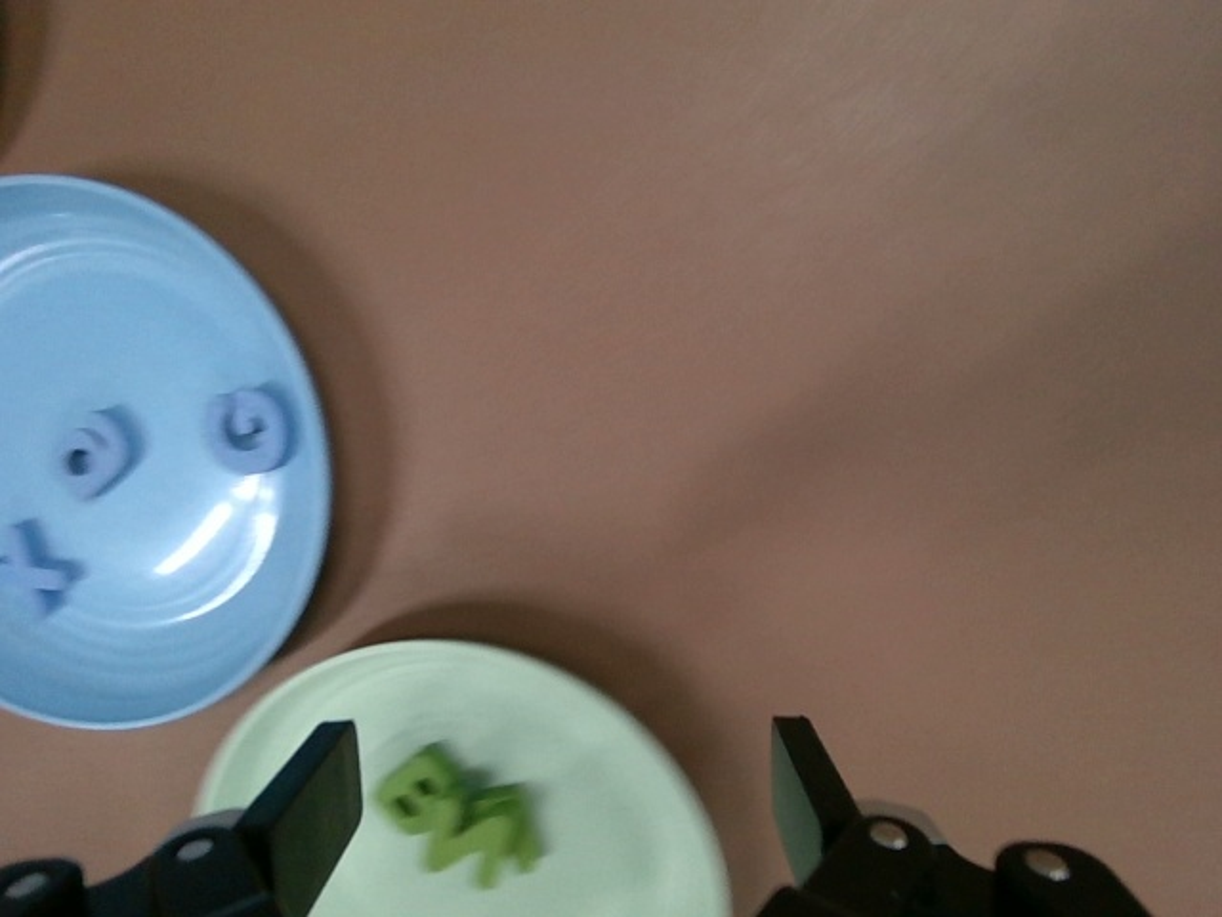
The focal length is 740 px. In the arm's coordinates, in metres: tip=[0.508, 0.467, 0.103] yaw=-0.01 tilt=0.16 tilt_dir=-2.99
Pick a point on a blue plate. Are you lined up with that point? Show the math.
Blue plate: pixel (167, 469)
Where the gripper would land: (629, 584)
Offset right in the picture ≈ -0.173 m
Offset up in the picture ≈ 0.042 m
Picture right, in the arm's axes = (cos(yaw), sin(yaw)) = (cos(-0.01), sin(-0.01)) = (1.000, -0.010)
Picture up, in the arm's axes = (-sin(yaw), cos(yaw)) = (0.010, 1.000)
Move = offset right × picture right + offset up × picture up = -0.173 × (1.000, -0.010) + 0.042 × (0.010, 1.000) = (-0.173, 0.044) m
New position = tip + move = (0.508, 0.467) + (-0.173, 0.044) = (0.335, 0.511) m
Distance to move = √((-0.173)² + 0.044²) = 0.179 m
Lined up (within 0.02 m)? 0.179 ≥ 0.02, so no
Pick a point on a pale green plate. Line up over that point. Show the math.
Pale green plate: pixel (631, 845)
Where the gripper would land: (629, 584)
Offset right in the picture ≈ 0.000 m
Offset up in the picture ≈ -0.100 m
Picture right, in the arm's axes = (cos(yaw), sin(yaw)) = (cos(-0.01), sin(-0.01)) = (1.000, -0.010)
Picture up, in the arm's axes = (-sin(yaw), cos(yaw)) = (0.010, 1.000)
Move = offset right × picture right + offset up × picture up = 0.000 × (1.000, -0.010) + (-0.100) × (0.010, 1.000) = (-0.001, -0.100) m
New position = tip + move = (0.508, 0.467) + (-0.001, -0.100) = (0.507, 0.367) m
Distance to move = √((-0.001)² + (-0.100)²) = 0.100 m
Lined up already (within 0.02 m)? 0.100 ≥ 0.02, so no
